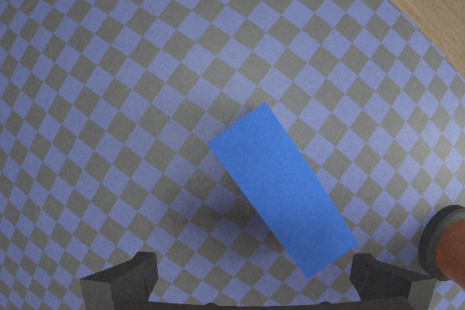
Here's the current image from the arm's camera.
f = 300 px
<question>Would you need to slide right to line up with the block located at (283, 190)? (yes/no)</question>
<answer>Yes</answer>
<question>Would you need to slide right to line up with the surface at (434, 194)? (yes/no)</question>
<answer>Yes</answer>
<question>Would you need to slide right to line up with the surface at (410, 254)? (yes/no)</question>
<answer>Yes</answer>
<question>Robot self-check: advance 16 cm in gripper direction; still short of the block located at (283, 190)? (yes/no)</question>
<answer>No</answer>
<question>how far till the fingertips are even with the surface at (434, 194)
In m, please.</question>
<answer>Looks like 0.140 m.</answer>
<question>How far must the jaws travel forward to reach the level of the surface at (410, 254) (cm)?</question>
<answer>14.0 cm along the approach axis.</answer>
